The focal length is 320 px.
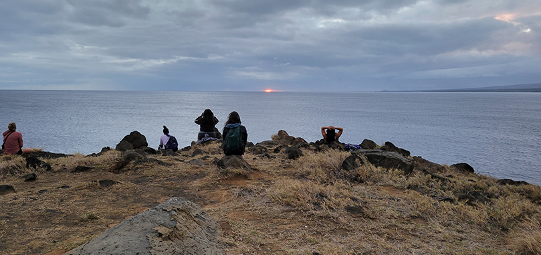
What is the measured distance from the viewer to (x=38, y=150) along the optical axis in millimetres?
15068

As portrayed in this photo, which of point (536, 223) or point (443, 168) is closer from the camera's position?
point (536, 223)

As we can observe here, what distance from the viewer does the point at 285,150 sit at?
42.3ft

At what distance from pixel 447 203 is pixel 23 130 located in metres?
48.6

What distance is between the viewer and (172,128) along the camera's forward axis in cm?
4470

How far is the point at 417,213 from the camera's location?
19.4ft

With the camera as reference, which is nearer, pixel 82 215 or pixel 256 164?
pixel 82 215

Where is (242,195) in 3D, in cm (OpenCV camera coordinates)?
(-63, 153, 717)

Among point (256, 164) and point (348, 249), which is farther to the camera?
point (256, 164)

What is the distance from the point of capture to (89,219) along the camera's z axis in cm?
587

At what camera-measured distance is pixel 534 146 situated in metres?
30.2

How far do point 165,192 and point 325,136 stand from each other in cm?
900

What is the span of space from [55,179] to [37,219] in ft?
12.4

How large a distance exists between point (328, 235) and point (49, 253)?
12.9 ft

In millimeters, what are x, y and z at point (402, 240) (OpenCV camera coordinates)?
(1996, 1714, 4803)

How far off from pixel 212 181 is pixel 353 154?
4.29 meters

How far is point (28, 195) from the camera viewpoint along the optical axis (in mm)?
7432

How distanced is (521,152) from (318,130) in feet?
74.3

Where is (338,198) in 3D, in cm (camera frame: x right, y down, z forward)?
(139, 145, 646)

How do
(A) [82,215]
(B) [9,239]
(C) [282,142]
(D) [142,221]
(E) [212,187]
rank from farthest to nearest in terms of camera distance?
(C) [282,142]
(E) [212,187]
(A) [82,215]
(B) [9,239]
(D) [142,221]

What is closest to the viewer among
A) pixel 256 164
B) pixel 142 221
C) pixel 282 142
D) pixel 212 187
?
pixel 142 221

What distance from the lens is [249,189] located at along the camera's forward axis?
24.8 feet

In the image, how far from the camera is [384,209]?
614 centimetres
